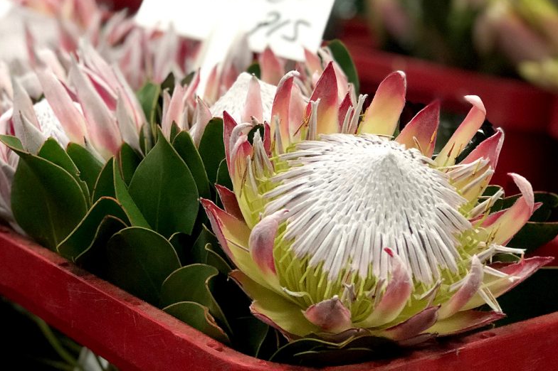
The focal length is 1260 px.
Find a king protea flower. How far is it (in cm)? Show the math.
Location: (366, 217)
Endpoints: (231, 179), (543, 264)
Span in pixels = √((543 - 231)² + (264 - 179)²) = 323 px
Physical span ≈ 15.9 cm
Distance from the camera = focal length · physical span / span in pixels = 1260 · 15.9 / 323 = 62.0 cm
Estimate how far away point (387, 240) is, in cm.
61.0
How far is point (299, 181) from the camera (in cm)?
62.6
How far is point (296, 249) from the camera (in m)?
0.61
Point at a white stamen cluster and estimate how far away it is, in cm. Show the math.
Location: (368, 207)
Endpoints: (273, 178), (460, 234)
Span in pixels = √((460 - 273)² + (234 - 178)²) = 195 px
Physical span ≈ 9.5 cm
Distance from the camera = focal length · physical span / span in pixels = 1260 · 9.5 / 195 = 61.4 cm
